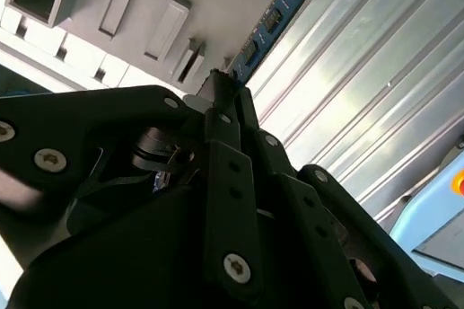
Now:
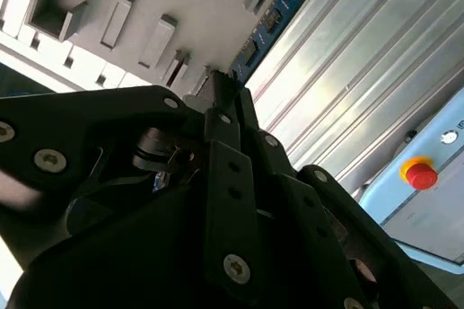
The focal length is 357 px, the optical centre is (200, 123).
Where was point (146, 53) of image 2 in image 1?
[154, 42]
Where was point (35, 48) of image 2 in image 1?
[21, 36]
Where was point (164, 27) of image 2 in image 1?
[176, 10]
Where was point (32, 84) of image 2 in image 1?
[27, 83]
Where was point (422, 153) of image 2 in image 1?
out of view
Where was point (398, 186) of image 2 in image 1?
[449, 199]
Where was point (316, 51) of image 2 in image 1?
[356, 40]
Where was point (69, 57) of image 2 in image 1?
[62, 47]
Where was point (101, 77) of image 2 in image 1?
[100, 72]
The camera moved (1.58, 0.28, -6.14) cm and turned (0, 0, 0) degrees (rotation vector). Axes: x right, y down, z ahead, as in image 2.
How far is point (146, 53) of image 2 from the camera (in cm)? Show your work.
In image 1: (154, 42)
Lens distortion: small
Without the rotation = (154, 42) rotated by (0, 0, 0) degrees = (154, 42)
Parallax in y = 42 - 53 = -11 px
Pixels from centre = 42 - 123 = -81 px
Depth = (focal length * move down - pixels from centre * move ahead) / parallax = (357 * 0.28 - (-81) * (-6.14)) / (-11) = (99.96 - 497.34) / (-11) = -397.38 / (-11) = 36.1 cm
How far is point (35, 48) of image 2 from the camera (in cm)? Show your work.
In image 1: (21, 36)
Lens distortion: small
Without the rotation = (21, 36) rotated by (0, 0, 0) degrees = (21, 36)
Parallax in x = 21 - 35 = -14 px
Pixels from centre = 21 - 200 = -179 px
Depth = (focal length * move right - pixels from centre * move ahead) / parallax = (357 * 1.58 - (-179) * (-6.14)) / (-14) = (564.06 - 1099.06) / (-14) = -535 / (-14) = 38.2 cm
